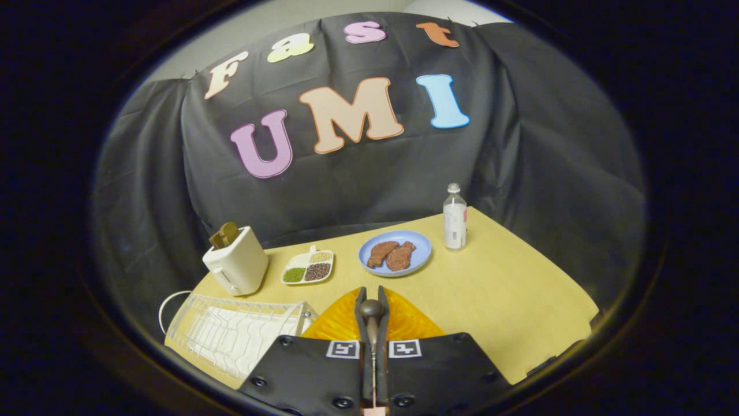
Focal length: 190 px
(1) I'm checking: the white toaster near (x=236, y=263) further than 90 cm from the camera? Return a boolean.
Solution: False
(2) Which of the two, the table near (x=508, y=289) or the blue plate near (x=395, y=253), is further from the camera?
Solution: The blue plate
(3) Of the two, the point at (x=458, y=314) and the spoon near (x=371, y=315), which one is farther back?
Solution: The point at (x=458, y=314)
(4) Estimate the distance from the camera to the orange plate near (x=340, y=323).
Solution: ~8.4 cm
